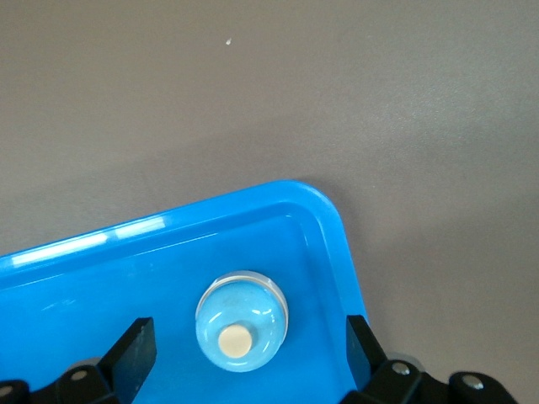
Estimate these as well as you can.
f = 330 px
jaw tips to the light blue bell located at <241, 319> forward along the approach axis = 3.3 cm
